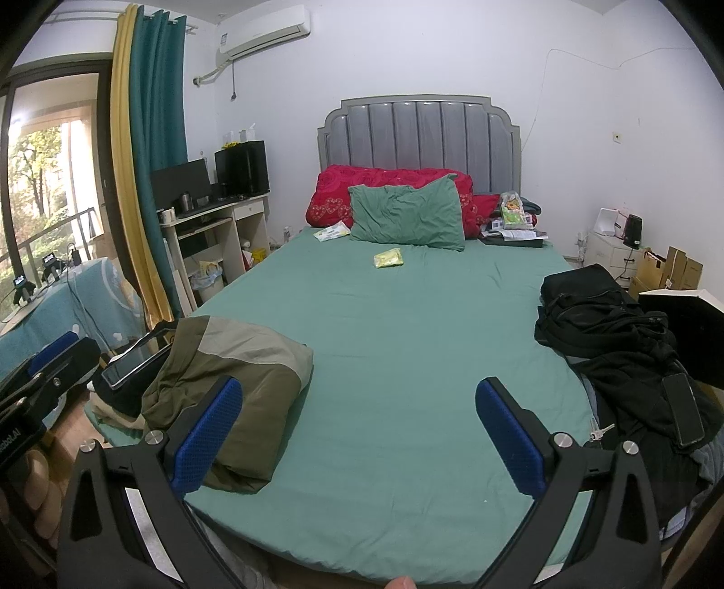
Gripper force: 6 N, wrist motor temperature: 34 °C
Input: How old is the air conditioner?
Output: Can't tell from the photo
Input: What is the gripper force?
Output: The gripper force is 6 N.
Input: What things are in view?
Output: Bed, pillows, curtains, desk, monitor, clothes, cardboard box
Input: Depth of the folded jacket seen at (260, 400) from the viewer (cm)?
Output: 39.7 centimeters.
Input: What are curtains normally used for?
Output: They are used to block light and give privacy at a window.
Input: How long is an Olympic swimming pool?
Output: 50 metres
